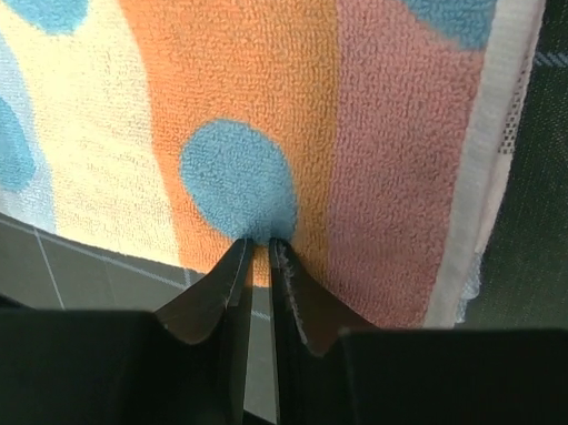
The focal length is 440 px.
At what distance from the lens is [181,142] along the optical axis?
13.6cm

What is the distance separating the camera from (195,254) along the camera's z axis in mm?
160

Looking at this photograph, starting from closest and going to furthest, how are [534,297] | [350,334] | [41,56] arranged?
[350,334], [534,297], [41,56]

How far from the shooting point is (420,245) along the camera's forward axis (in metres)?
0.117

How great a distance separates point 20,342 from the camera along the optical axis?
0.107 ft

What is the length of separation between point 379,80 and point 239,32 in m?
0.038

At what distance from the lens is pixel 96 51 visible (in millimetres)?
132

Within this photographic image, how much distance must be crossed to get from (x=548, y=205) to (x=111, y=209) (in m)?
0.146

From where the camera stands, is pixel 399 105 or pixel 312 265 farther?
pixel 312 265

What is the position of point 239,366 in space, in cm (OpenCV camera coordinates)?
(-1.2, 4.0, 11.4)

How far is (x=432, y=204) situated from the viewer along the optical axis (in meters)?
0.110

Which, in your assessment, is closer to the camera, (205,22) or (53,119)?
(205,22)

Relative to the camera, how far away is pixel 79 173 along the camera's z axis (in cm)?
16.7

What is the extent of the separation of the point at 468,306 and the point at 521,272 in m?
0.020

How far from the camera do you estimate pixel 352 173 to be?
0.379 ft

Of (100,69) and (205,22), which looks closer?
(205,22)

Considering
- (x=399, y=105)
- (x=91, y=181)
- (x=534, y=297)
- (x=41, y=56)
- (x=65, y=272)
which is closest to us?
(x=399, y=105)

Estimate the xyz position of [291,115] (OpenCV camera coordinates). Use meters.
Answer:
(0.002, -0.026, 0.115)

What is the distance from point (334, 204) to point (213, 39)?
55 mm

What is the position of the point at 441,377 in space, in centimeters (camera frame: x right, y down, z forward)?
(1.2, 1.2, 3.3)

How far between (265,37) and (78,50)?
0.069 meters

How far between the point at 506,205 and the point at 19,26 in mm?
163

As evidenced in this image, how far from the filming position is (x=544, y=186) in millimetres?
109
